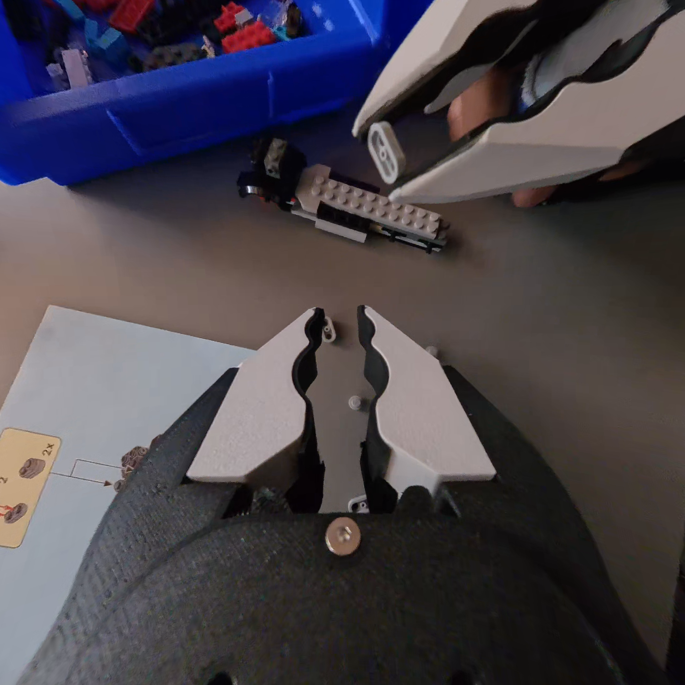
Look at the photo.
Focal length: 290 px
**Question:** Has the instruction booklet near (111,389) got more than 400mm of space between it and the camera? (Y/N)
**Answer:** N.

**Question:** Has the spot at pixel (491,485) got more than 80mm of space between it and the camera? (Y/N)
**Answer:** N.

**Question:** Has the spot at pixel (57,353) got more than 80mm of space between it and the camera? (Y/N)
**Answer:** Y.

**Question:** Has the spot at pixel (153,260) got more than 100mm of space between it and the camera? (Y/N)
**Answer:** Y.

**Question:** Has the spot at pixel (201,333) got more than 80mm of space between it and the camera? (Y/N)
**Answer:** Y.

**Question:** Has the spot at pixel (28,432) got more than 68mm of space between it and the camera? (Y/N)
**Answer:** Y.

